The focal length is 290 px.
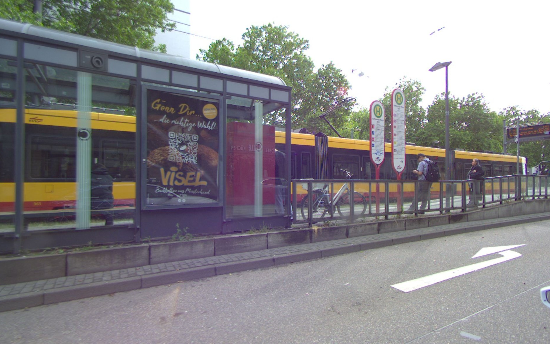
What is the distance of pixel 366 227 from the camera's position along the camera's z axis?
660 cm

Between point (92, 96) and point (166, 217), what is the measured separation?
9.87 feet

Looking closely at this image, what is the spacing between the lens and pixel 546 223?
361 inches

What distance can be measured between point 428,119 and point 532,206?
54101 mm

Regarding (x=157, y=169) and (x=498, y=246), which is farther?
(x=498, y=246)

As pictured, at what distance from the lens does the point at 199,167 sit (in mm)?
4979

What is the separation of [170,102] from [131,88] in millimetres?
569

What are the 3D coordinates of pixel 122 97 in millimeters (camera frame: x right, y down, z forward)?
(-3093, -1457, 5868)

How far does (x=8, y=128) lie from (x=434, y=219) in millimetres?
9081

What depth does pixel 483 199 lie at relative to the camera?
31.9ft

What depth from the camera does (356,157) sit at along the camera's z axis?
48.6 feet

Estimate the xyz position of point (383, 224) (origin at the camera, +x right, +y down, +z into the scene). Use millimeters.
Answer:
(2601, 1215, 6889)

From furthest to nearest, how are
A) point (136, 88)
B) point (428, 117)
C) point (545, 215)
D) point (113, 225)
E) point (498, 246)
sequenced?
point (428, 117) > point (545, 215) > point (498, 246) > point (113, 225) > point (136, 88)

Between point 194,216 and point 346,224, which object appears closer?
point 194,216

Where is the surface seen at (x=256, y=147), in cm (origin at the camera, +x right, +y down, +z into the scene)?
(-37, -46, 562)

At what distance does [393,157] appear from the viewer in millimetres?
7618

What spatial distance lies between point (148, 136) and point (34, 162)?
1.44m

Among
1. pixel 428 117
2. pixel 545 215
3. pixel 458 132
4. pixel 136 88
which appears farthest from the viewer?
pixel 428 117

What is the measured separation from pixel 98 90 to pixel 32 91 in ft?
3.32

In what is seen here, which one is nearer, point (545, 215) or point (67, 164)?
point (67, 164)

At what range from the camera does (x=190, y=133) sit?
4849mm

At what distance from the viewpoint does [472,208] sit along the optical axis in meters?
9.06

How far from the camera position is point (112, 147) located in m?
11.2
